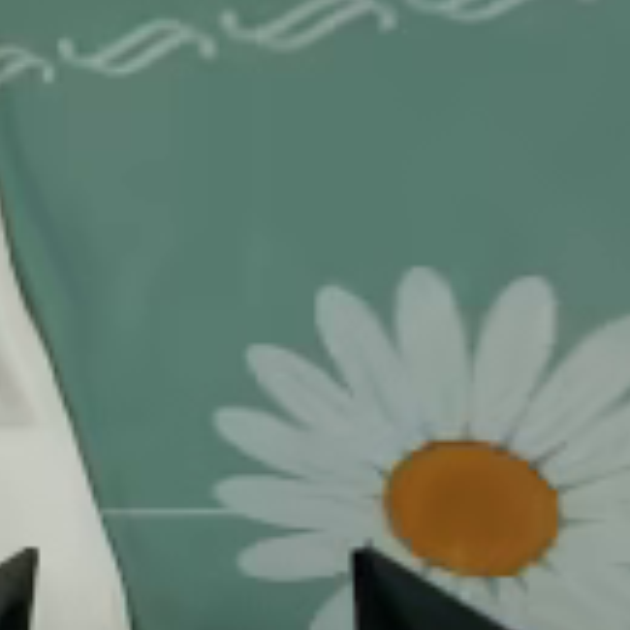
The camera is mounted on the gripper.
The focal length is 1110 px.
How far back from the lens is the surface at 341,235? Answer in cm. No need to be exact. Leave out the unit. 24
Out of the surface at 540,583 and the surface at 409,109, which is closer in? surface at 409,109
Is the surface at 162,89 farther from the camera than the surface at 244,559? no
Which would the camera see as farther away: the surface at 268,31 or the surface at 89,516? surface at 89,516
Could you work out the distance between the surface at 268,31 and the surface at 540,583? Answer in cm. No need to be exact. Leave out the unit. 14
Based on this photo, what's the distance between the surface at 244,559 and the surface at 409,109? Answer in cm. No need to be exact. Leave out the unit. 12
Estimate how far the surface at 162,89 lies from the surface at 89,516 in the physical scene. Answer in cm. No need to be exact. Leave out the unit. 11
